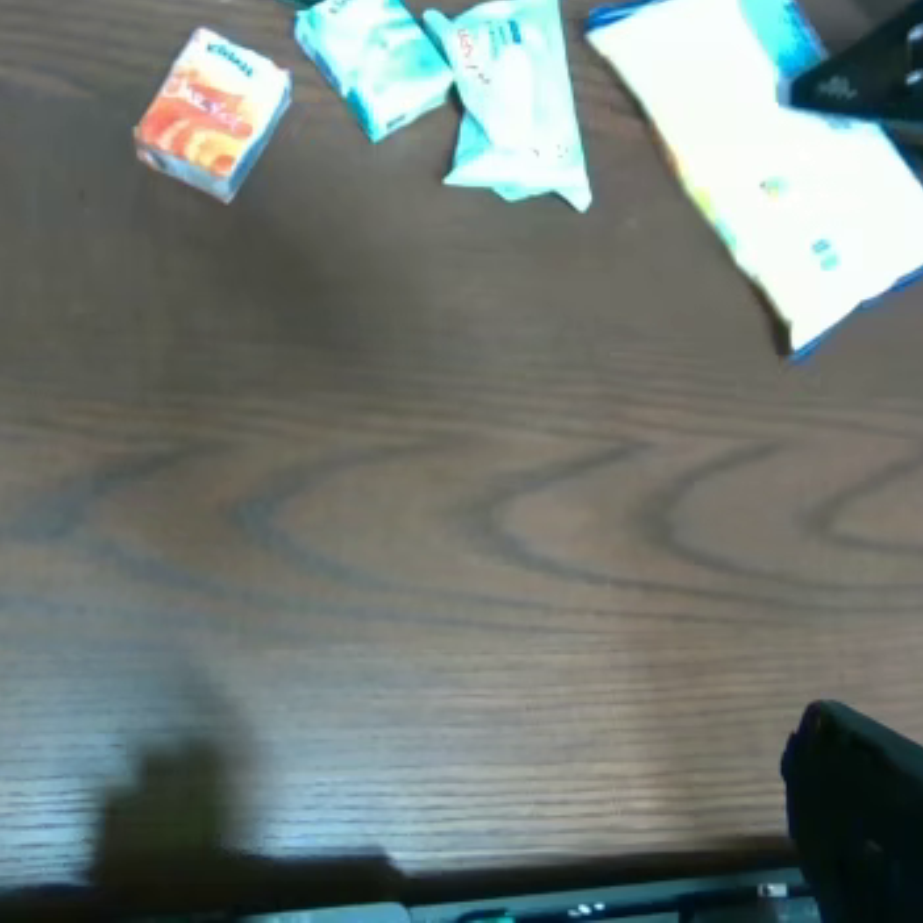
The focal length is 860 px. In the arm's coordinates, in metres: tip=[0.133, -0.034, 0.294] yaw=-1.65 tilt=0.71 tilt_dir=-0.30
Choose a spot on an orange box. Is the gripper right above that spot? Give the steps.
Orange box: pixel (219, 103)
Going straight down, the gripper lands at: (229, 680)
Error right in the picture ≈ -0.020 m
Error up in the picture ≈ 0.274 m
Picture right, in the arm's axes = (cos(yaw), sin(yaw)) = (cos(-1.65), sin(-1.65)) = (-0.079, -0.997)
Picture up, in the arm's axes = (-sin(yaw), cos(yaw)) = (0.997, -0.079)
Move = error right × picture right + error up × picture up = -0.020 × (-0.079, -0.997) + 0.274 × (0.997, -0.079) = (0.275, -0.002) m
Goal = tip + move = (0.133, -0.034) + (0.275, -0.002) = (0.408, -0.036) m
Distance to move = √(0.275² + (-0.002)²) = 0.275 m
Lined up (within 0.02 m)? 0.275 ≥ 0.02, so no
